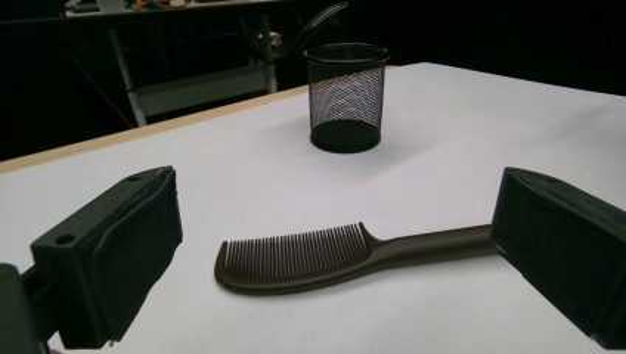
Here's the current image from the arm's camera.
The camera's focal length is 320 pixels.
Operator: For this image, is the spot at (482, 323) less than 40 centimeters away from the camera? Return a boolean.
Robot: true
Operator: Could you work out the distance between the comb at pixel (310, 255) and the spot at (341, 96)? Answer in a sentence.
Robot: My estimate is 17.1 centimeters.
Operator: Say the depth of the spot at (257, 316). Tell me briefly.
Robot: Around 18.5 centimeters.
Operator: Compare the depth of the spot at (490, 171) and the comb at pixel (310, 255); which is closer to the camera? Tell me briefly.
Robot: Should be the comb at pixel (310, 255).
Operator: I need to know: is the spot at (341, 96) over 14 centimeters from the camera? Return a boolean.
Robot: true
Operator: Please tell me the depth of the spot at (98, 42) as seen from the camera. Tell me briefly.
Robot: Estimated at 149.2 centimeters.
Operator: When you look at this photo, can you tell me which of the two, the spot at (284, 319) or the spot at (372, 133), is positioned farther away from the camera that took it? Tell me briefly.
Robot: Probably the spot at (372, 133).
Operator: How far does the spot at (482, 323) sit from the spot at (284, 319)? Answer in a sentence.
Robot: That's roughly 11.1 centimeters.
